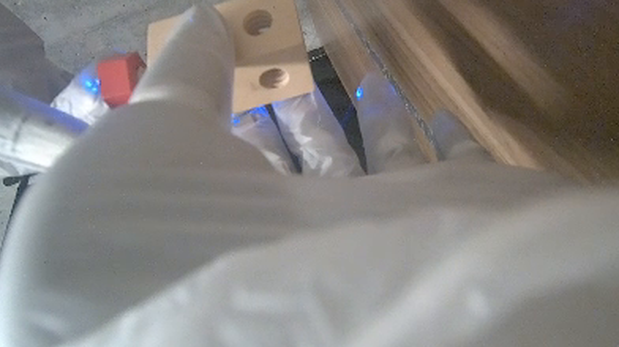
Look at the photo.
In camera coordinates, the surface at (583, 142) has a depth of 0.13 m.
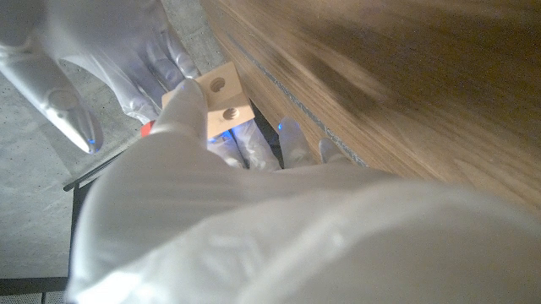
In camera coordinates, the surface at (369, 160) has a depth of 0.23 m.
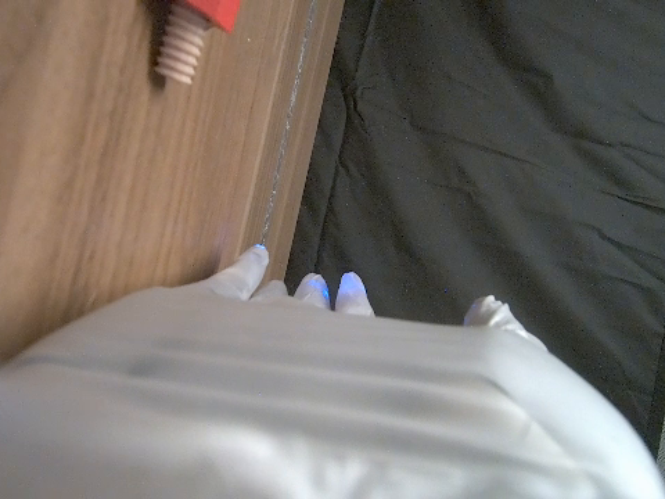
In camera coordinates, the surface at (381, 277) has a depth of 0.59 m.
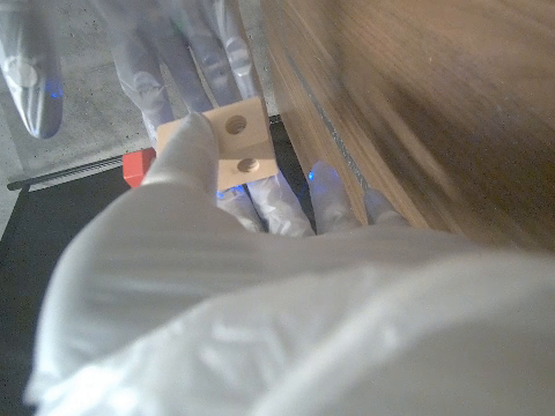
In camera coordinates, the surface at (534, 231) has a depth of 0.11 m.
